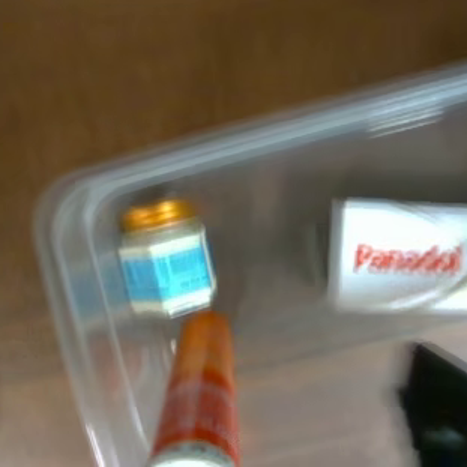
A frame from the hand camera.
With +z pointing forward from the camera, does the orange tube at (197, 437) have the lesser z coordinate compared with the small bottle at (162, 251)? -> yes
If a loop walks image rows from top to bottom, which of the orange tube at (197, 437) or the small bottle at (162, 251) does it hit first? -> the small bottle
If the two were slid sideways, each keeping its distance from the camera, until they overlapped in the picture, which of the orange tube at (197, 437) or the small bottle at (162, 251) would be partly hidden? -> the small bottle
